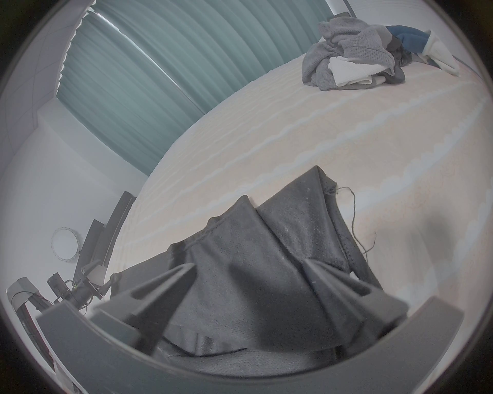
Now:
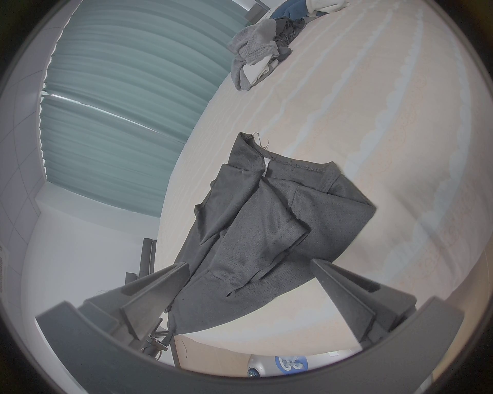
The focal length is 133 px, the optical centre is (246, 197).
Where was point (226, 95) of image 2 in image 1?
[279, 81]
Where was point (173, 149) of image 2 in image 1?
[189, 114]
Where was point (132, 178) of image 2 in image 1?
[136, 126]
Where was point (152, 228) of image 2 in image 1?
[137, 184]
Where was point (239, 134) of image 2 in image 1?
[316, 169]
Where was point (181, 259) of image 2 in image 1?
[138, 276]
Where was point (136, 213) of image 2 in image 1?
[127, 162]
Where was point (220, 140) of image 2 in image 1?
[253, 140]
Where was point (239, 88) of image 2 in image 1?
[306, 81]
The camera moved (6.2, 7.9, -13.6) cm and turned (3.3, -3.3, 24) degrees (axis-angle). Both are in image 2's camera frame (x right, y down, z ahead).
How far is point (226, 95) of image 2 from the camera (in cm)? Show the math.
In image 1: (279, 81)
Lens distortion: too large to triangulate
Depth by eye ~ 55.2 cm
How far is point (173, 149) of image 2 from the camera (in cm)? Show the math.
In image 1: (189, 114)
Lens distortion: too large to triangulate
Depth by eye ~ 152.1 cm
